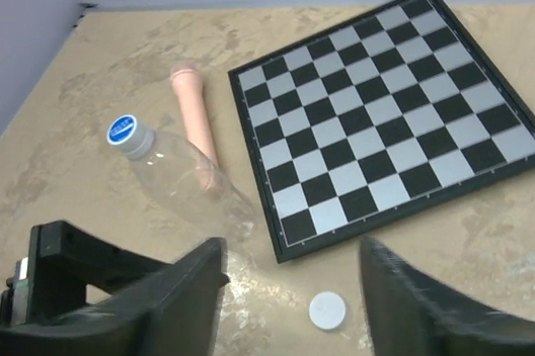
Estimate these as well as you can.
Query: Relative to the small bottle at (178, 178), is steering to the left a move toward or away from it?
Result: toward
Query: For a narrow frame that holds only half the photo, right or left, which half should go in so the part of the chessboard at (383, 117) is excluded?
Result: left
